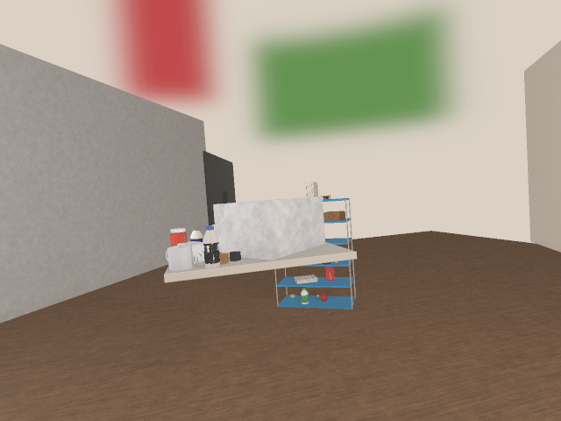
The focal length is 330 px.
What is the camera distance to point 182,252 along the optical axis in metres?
1.145

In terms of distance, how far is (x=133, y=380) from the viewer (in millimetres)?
1765

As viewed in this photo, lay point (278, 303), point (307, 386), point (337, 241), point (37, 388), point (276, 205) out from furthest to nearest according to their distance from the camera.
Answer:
point (278, 303), point (337, 241), point (37, 388), point (307, 386), point (276, 205)

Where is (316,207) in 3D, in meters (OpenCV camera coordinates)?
(0.164, -0.014, 1.477)

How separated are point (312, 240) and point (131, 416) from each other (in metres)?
1.124

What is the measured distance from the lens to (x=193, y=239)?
57.25 inches

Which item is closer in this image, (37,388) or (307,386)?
(307,386)

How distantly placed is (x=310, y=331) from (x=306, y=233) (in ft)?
3.614

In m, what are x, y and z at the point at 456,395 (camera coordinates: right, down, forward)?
(0.778, 0.817, 1.448)

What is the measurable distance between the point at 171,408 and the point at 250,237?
0.918 metres

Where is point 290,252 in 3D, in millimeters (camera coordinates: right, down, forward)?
(40, 166, 1302)

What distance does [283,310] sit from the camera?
8.757ft

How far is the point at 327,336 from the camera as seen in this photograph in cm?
213.6

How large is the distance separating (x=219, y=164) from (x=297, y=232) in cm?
56.3

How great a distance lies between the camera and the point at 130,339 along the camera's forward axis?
2.305 metres

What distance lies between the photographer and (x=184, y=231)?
139.0 cm

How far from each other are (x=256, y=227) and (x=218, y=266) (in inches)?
7.96

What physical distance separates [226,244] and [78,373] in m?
1.344

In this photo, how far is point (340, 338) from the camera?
209.7cm

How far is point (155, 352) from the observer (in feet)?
6.837

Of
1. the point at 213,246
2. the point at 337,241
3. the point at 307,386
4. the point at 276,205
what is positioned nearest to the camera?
the point at 213,246

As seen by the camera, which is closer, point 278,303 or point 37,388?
point 37,388

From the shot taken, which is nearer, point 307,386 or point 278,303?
point 307,386
